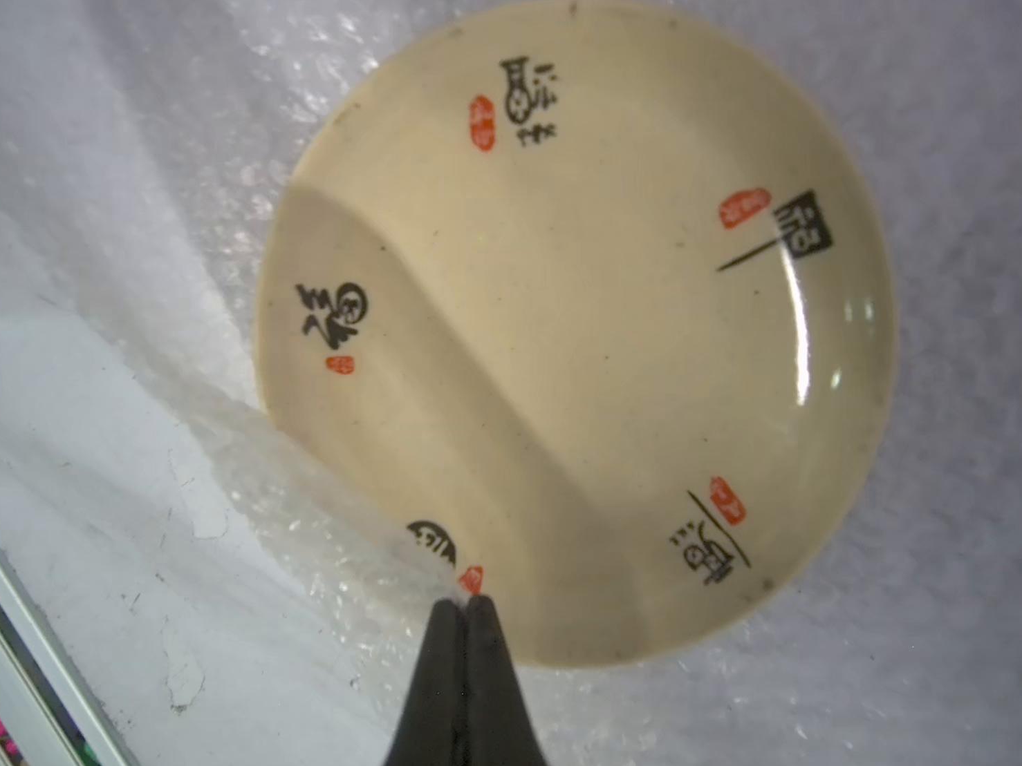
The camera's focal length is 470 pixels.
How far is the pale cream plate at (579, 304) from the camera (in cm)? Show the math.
True size ≈ 15.8 cm
Edges: (360, 86), (825, 539)
Size in pixels = sqrt((825 - 360)^2 + (539 - 86)^2) = 649 px
Distance from the camera = focal length * true size / size in pixels = 470 * 15.8 / 649 = 11.4 cm
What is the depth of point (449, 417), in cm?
13.0
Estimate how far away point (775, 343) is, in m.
0.114
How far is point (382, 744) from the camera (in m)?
0.153
